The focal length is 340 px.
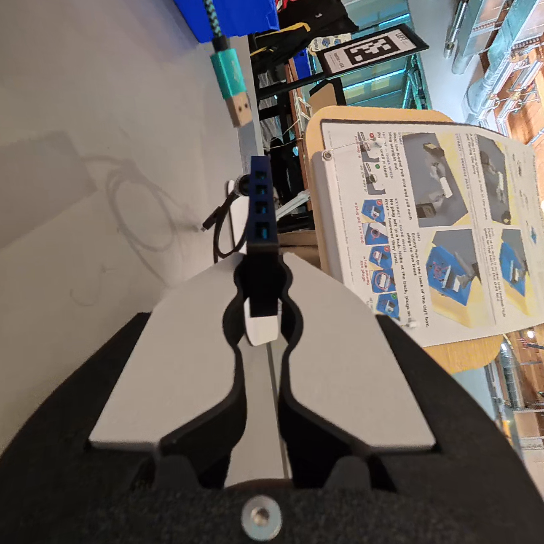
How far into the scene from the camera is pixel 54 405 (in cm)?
6.7

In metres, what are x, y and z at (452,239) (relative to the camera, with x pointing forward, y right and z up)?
(0.440, 0.230, 0.040)

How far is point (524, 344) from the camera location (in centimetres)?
455.2

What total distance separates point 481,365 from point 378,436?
441mm

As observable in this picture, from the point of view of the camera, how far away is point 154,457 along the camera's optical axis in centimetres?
6.0

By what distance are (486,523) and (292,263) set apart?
82mm

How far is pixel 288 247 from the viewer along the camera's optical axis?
5.609 feet

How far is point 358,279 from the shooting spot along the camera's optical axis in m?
0.39

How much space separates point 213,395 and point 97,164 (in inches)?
7.66

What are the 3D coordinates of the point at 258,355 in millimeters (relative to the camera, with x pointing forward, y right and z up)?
(458, -19, -115)

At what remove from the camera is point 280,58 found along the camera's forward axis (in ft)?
5.07

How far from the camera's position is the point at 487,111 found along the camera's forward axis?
4.59 meters

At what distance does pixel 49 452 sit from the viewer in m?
0.06

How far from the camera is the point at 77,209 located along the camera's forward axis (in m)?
0.19

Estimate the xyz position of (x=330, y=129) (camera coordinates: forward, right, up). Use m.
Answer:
(0.419, 0.070, 0.171)
